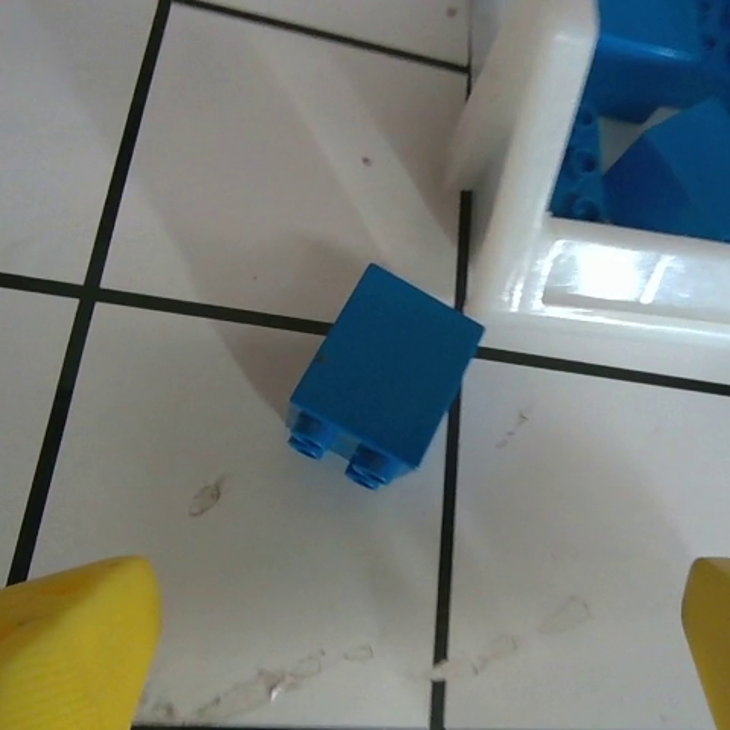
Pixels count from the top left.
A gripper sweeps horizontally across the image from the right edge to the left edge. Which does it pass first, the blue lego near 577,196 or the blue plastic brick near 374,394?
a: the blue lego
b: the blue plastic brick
a
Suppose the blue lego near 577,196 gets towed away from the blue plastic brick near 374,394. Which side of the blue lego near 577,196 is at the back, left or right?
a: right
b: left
b
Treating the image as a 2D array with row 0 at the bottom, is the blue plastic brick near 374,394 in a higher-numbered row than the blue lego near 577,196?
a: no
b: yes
a
